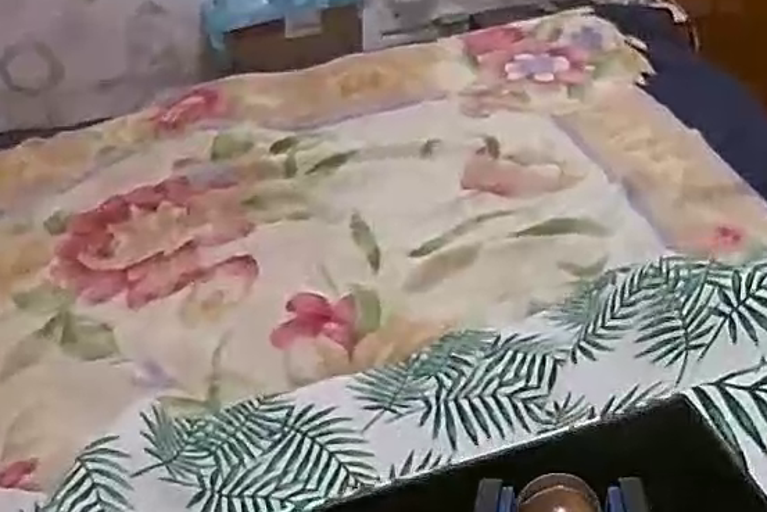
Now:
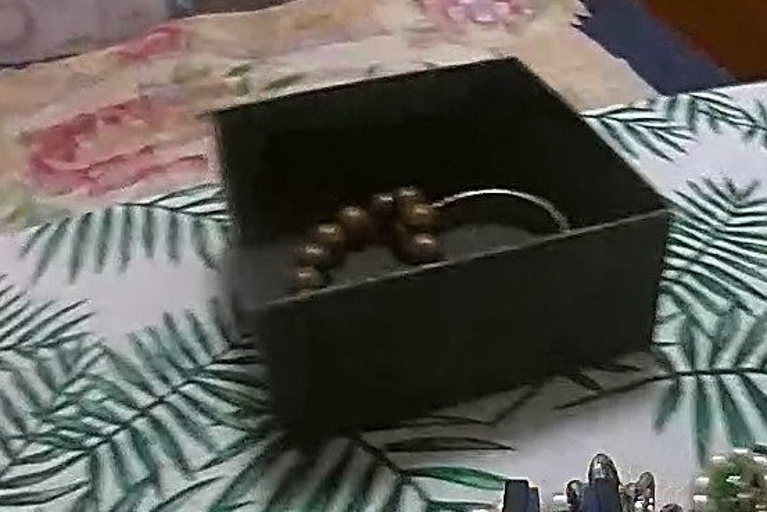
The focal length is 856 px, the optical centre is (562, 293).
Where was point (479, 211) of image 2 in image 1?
out of view
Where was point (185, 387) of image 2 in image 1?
out of view
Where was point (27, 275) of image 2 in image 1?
out of view
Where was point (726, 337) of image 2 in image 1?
out of view
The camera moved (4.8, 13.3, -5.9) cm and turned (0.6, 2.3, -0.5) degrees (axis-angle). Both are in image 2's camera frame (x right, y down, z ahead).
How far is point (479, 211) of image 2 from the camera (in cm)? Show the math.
Match in image 1: out of view, so can't triangulate
Estimated depth ≈ 34.1 cm
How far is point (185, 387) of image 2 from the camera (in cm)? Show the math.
Match in image 1: out of view, so can't triangulate
Estimated depth ≈ 26.5 cm
